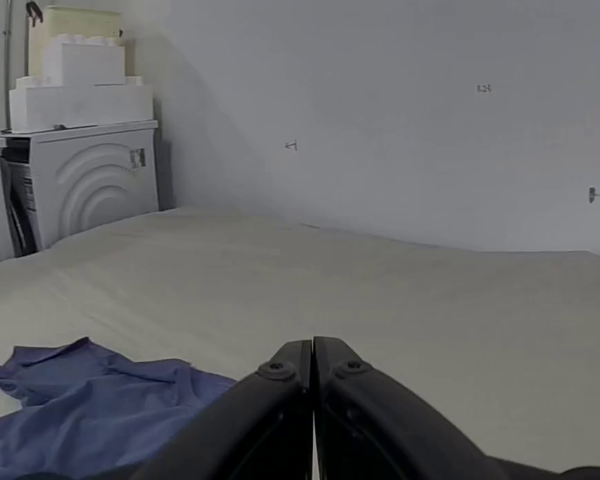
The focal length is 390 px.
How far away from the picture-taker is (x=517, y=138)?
956 mm

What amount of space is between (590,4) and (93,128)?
5.372 ft

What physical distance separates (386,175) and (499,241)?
1.329ft

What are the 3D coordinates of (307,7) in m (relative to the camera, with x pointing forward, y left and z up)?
(1.143, -0.018, 0.771)

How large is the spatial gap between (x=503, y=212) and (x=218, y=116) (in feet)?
3.58

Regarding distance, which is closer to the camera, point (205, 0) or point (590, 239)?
point (590, 239)

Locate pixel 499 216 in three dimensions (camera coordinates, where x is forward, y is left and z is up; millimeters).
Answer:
(1047, -581, 54)

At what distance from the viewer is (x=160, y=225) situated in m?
1.25

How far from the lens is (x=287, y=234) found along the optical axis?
3.882ft

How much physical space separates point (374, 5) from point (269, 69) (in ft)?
1.44

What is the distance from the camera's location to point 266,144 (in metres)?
1.38

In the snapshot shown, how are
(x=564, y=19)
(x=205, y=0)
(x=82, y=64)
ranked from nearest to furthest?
(x=564, y=19)
(x=82, y=64)
(x=205, y=0)

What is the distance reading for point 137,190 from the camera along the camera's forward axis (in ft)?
4.83

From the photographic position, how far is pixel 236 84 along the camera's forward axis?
1375 mm

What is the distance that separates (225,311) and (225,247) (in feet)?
1.18

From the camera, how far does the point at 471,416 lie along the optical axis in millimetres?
463

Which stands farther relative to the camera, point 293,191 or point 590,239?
point 293,191

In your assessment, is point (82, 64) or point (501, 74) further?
point (82, 64)

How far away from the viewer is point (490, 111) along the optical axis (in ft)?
3.19

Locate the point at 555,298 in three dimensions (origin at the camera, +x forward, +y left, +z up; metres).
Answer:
(0.718, -0.539, -0.146)

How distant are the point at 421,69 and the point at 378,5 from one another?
0.817 ft

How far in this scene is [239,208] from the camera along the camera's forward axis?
1528mm

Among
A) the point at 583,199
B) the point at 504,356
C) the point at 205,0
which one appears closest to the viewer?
the point at 504,356
